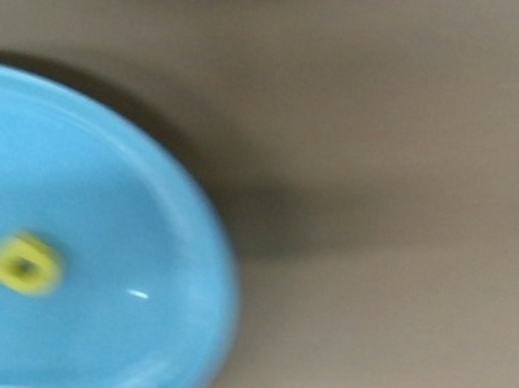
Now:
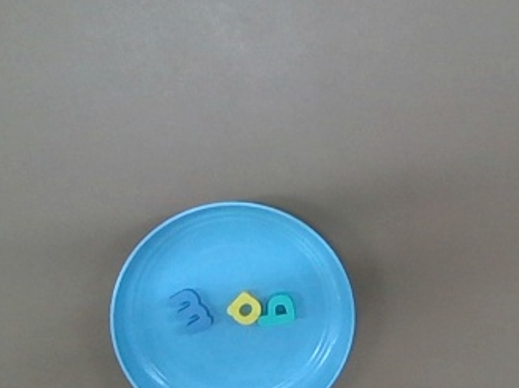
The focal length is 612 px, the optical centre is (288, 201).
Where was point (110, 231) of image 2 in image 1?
out of view
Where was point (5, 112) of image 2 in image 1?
out of view
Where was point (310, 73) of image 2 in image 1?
out of view
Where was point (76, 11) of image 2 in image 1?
out of view
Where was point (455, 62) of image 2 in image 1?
out of view
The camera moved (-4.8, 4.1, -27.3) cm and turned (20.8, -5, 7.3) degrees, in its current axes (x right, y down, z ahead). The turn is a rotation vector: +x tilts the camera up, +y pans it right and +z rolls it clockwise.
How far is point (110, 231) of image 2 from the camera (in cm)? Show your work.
Same point in image 1: out of view, so can't triangulate
Depth by eye ≈ 50.2 cm
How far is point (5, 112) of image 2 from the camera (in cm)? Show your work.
Same point in image 1: out of view, so can't triangulate
Depth by eye ≈ 48.2 cm
